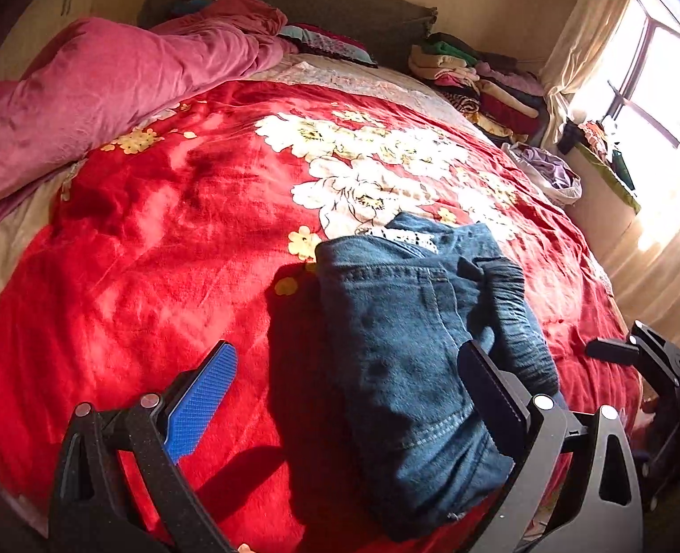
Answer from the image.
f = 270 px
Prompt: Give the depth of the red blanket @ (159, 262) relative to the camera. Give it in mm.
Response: 171 millimeters.

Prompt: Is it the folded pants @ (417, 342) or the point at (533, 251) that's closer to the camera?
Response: The folded pants @ (417, 342).

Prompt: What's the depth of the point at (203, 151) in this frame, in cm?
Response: 24.7 centimeters.

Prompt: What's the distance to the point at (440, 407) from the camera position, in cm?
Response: 12.0 centimeters.

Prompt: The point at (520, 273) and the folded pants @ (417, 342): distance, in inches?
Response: 3.9 inches.

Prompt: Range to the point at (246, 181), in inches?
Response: 9.2 inches.

